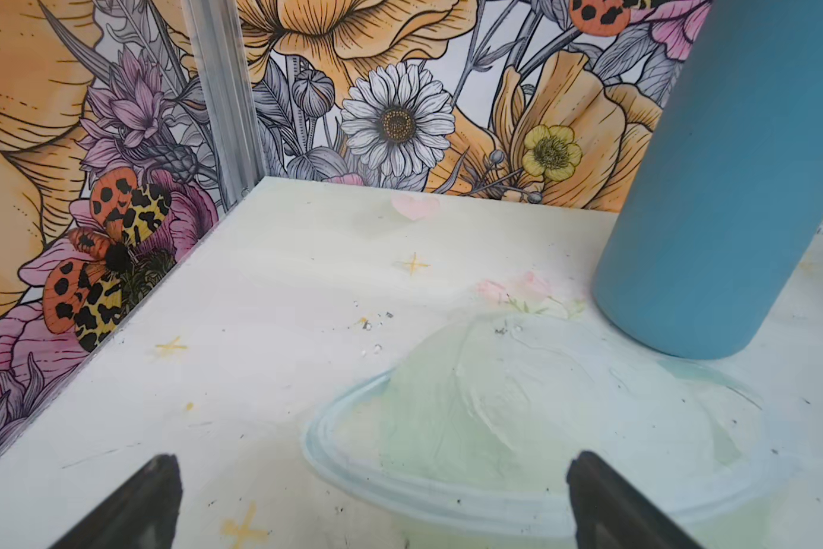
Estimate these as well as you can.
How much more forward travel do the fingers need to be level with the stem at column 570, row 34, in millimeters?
approx. 344 millimeters
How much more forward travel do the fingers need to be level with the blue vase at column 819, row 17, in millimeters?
approx. 127 millimeters
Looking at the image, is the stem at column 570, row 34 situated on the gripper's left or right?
right
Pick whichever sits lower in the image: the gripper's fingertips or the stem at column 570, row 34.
the gripper's fingertips
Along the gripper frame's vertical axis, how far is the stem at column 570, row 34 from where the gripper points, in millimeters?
89 millimeters up
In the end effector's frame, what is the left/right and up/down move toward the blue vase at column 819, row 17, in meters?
0.183 meters to the right, 0.094 meters up
